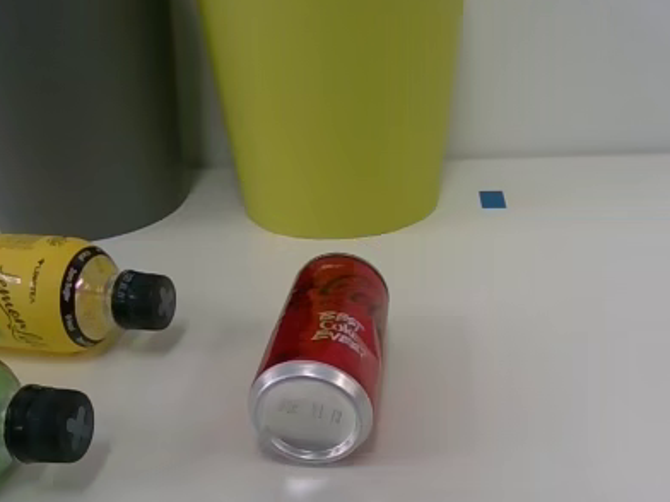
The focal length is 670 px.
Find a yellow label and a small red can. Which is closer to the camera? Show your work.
Yellow label: pixel (23, 292), depth ≈ 34.0 cm
Small red can: pixel (318, 383), depth ≈ 26.3 cm
Depths: 26.3 < 34.0
Closer: small red can
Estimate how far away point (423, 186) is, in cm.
49.5
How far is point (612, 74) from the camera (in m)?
0.576
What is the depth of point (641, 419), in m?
0.304
